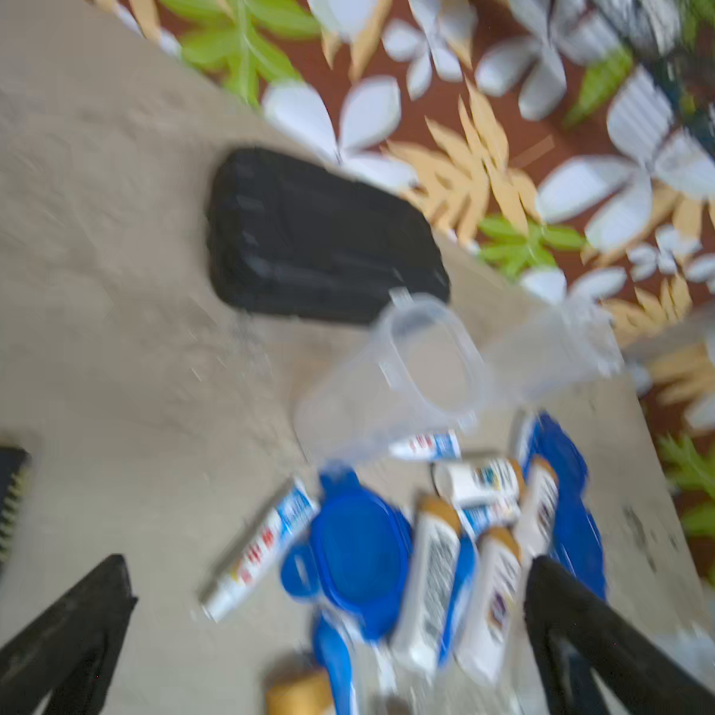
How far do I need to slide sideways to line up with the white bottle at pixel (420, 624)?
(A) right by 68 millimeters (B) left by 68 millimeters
A
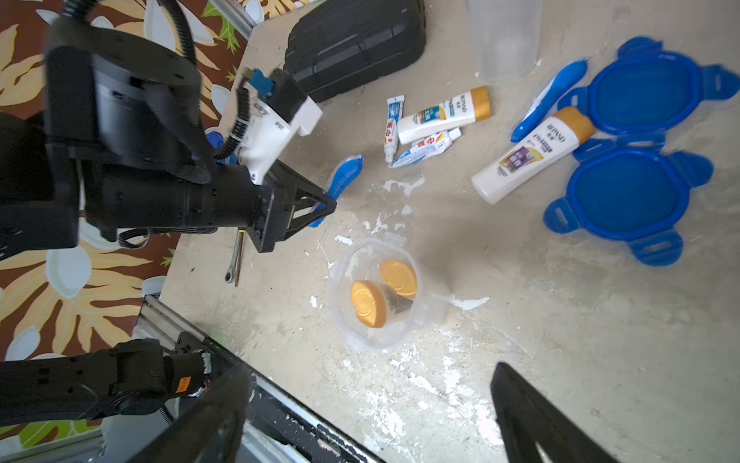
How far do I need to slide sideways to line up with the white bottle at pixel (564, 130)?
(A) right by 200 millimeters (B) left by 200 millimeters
A
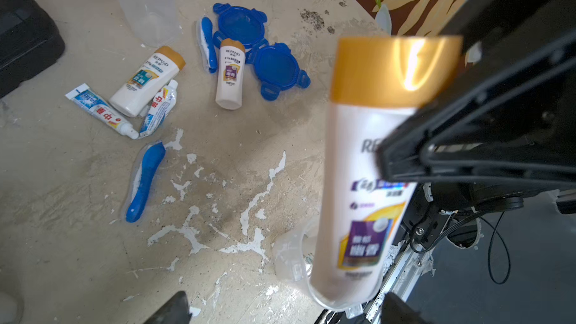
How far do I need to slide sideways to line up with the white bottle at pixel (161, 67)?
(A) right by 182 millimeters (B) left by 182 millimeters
B
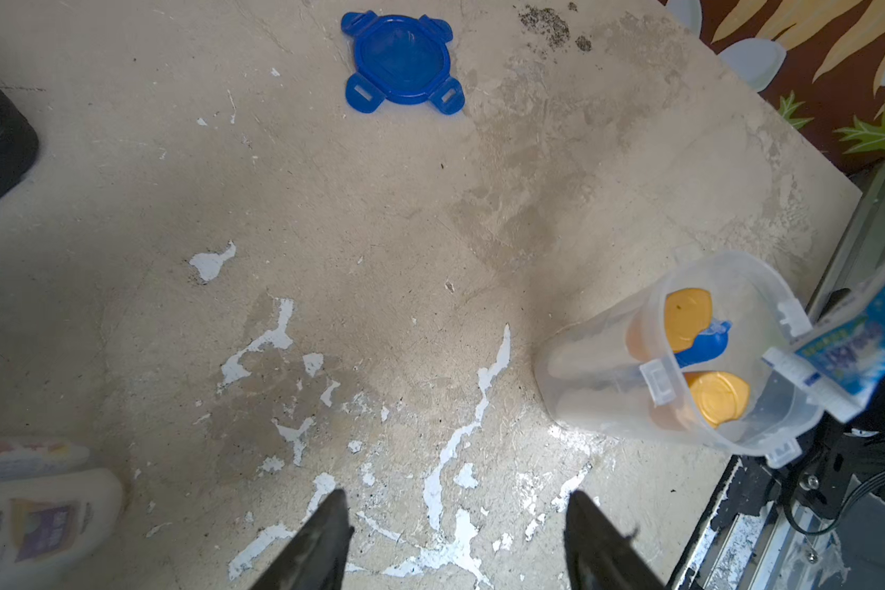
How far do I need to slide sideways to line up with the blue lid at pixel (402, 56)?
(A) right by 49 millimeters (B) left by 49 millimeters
B
